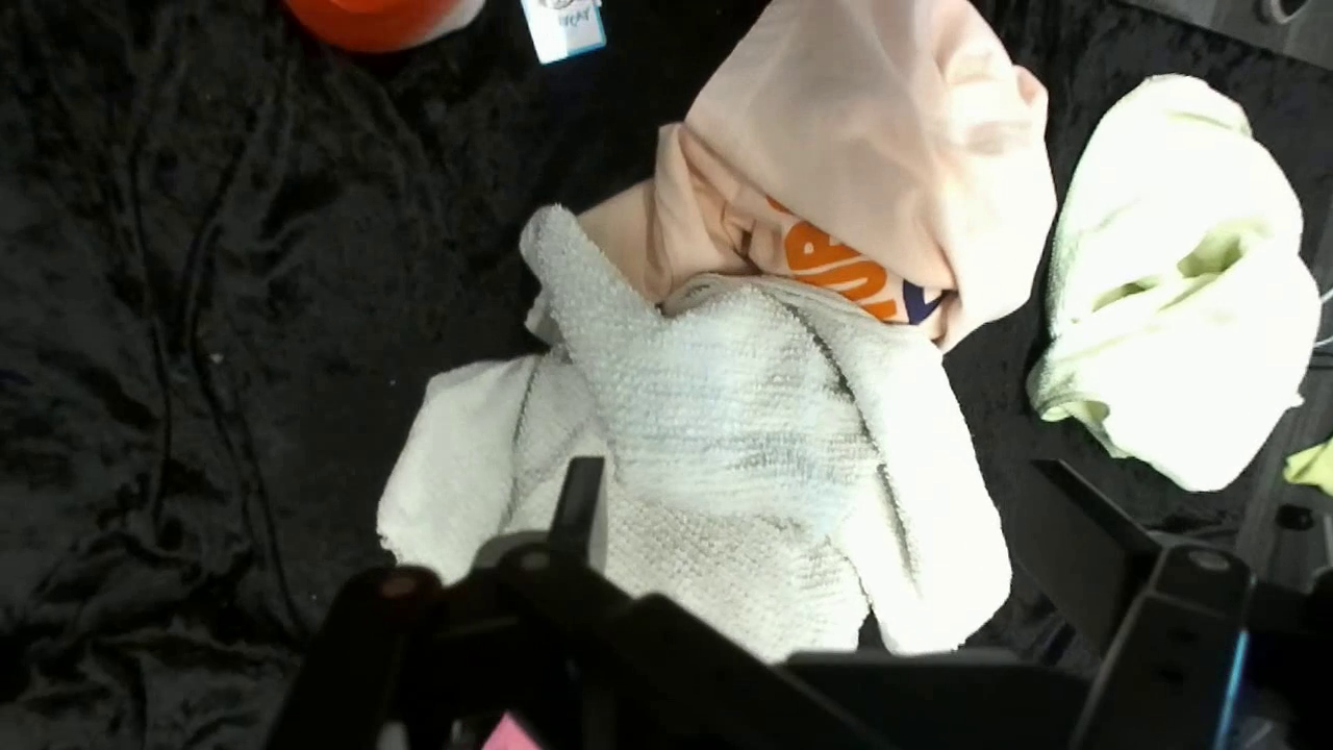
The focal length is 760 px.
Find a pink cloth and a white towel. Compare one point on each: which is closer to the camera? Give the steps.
Pink cloth: at (854, 142), depth ≈ 32.8 cm
White towel: at (1182, 303), depth ≈ 45.0 cm
Depths: 32.8 < 45.0
Answer: pink cloth
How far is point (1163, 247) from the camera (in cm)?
45.3
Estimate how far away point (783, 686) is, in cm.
8.0
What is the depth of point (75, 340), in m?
0.305
